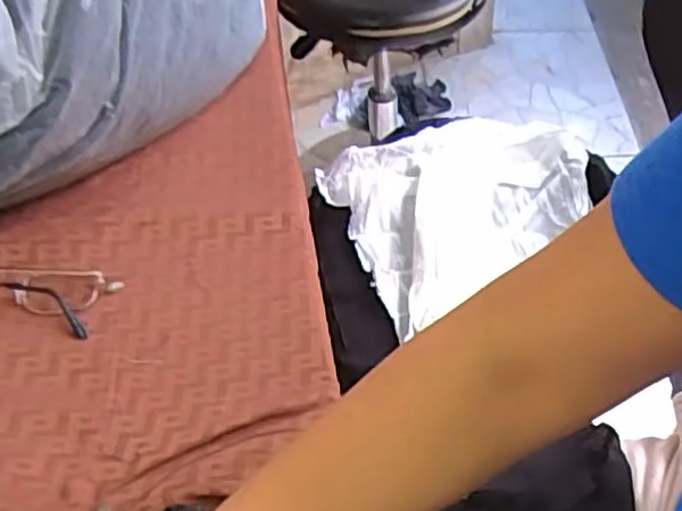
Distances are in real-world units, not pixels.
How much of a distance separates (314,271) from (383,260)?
0.179 meters

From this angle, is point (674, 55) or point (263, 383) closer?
point (263, 383)

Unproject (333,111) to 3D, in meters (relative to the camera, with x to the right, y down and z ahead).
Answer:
(-0.007, -0.294, 1.578)

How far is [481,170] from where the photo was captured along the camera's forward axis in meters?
0.760

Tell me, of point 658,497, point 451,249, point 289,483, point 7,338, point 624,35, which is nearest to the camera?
point 289,483

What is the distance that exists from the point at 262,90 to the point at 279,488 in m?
0.417

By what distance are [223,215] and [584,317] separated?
34.8 cm

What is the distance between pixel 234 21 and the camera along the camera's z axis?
2.131ft

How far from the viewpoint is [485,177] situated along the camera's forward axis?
755 millimetres

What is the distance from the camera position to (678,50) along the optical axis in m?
0.747

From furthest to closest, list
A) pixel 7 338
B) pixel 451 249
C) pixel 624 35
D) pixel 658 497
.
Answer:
pixel 624 35 → pixel 451 249 → pixel 7 338 → pixel 658 497

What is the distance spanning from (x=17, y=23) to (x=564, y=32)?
155.2 cm

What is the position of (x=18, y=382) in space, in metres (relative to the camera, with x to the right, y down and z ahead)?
(-0.198, 0.081, 0.501)

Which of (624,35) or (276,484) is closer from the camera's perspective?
(276,484)

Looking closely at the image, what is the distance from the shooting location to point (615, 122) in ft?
5.182

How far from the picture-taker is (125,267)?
557mm

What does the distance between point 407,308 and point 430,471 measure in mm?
344

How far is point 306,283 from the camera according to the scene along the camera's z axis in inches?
21.26

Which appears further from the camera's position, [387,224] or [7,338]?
[387,224]

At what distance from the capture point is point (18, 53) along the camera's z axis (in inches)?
17.88

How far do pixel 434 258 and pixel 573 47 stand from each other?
4.051 feet

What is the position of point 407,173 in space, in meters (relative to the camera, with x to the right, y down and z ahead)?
(0.070, -0.083, 0.765)

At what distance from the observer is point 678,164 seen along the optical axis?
26.0cm
